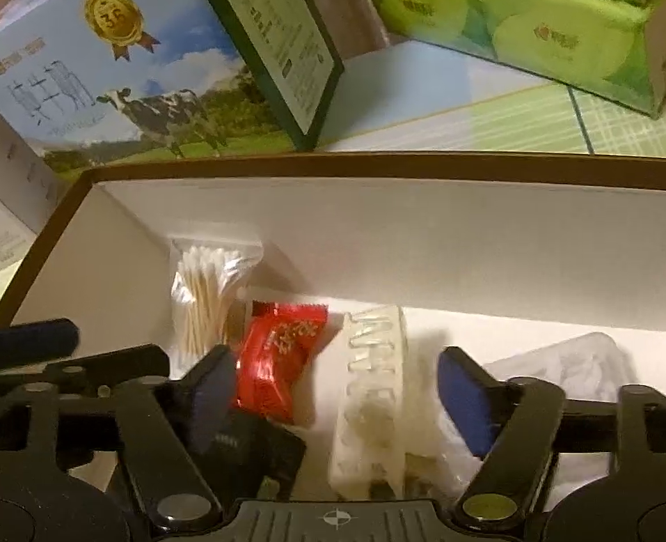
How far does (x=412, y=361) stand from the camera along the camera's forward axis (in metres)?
0.258

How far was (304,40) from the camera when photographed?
0.369 metres

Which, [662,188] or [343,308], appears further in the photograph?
[343,308]

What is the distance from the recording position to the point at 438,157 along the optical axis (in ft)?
0.584

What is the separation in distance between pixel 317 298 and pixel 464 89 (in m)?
0.194

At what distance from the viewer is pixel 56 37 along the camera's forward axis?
1.013 ft

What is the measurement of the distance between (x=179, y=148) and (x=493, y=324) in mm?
273

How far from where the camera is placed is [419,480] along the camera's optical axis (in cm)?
20.3

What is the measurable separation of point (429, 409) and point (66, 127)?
14.55 inches

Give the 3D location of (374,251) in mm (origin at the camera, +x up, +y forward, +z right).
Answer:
(9, 242, 19)

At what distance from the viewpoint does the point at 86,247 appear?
0.287 meters

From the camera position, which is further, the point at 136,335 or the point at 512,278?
the point at 136,335

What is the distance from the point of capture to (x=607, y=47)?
261 mm

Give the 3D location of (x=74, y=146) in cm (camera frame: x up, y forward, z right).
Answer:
(10.7, 41.6, -23.1)

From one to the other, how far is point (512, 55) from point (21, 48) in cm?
37.1

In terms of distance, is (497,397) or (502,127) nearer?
(497,397)

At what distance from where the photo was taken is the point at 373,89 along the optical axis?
16.09 inches
